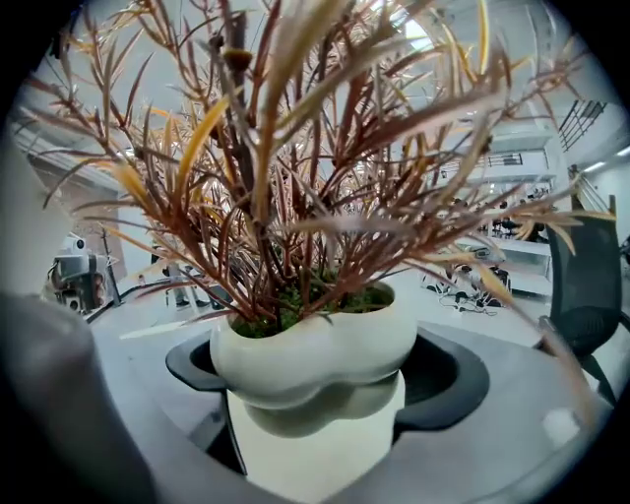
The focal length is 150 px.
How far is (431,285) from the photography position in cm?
158.8

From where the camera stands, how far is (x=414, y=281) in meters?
1.968

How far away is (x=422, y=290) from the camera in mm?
1664

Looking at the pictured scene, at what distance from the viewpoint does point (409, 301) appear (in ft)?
4.980

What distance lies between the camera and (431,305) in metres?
1.339
